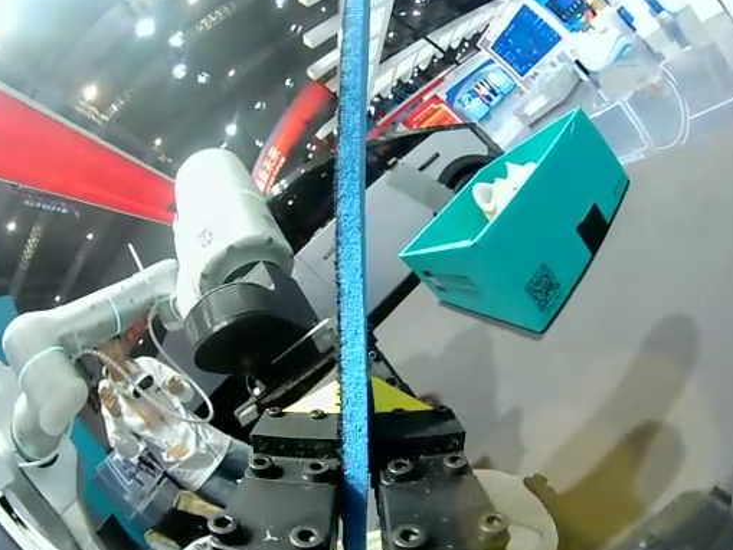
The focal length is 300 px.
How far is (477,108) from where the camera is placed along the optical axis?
6024 mm

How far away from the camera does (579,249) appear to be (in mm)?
308

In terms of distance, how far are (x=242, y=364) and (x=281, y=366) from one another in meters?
0.03

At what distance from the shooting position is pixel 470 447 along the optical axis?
0.857 ft

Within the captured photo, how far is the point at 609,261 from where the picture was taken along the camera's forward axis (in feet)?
0.92

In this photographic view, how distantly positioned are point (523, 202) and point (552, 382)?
0.19m

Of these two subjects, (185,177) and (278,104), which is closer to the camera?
(185,177)

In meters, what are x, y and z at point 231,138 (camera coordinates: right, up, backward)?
(-3.005, 3.034, -5.857)

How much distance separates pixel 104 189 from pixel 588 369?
21.386 feet

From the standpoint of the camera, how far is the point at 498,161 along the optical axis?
57.0 cm

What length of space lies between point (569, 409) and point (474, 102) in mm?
7391

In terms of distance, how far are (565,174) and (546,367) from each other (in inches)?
8.98

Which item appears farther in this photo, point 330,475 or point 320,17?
point 320,17

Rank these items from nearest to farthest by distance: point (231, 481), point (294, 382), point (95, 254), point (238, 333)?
point (238, 333), point (294, 382), point (231, 481), point (95, 254)

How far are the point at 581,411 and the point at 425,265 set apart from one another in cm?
36.2

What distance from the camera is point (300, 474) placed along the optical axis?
2.54 inches

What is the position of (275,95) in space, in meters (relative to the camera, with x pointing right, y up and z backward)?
(-2.035, 4.064, -5.856)

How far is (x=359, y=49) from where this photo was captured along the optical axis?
6.9 centimetres

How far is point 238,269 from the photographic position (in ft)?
0.79

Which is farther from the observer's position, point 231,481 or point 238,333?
point 231,481

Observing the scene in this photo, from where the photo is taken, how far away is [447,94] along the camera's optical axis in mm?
6209

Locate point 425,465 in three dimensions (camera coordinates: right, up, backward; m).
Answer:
(0.016, -0.050, -0.068)

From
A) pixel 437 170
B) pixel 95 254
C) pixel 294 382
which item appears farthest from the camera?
pixel 95 254
